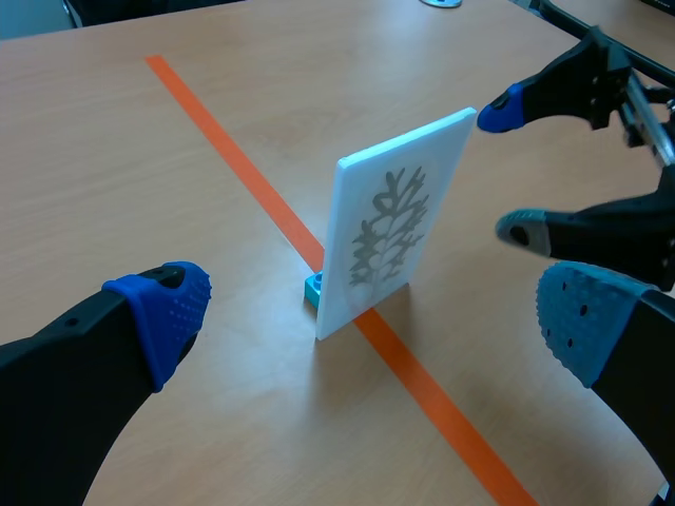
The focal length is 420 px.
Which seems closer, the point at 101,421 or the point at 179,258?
the point at 101,421

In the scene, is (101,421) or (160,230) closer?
(101,421)

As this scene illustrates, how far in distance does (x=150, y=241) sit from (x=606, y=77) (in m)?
0.313

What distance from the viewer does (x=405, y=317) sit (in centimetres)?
29.4

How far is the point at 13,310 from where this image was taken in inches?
10.44

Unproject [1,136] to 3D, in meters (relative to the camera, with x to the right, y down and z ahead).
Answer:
(-0.288, -0.106, 0.348)

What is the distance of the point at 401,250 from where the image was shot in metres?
0.257

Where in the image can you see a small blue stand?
(312,290)

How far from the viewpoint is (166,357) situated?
0.093 meters

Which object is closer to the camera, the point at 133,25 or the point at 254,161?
the point at 254,161

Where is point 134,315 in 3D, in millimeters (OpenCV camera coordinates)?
(-41, 11, 83)

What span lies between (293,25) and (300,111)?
0.160 meters

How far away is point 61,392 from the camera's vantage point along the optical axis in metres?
0.066

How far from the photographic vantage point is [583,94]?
242 millimetres

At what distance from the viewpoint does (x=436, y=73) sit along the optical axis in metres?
0.468

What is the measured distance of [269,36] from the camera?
18.65 inches

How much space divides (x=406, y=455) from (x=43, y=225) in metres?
0.301

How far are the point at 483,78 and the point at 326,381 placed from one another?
0.396 m
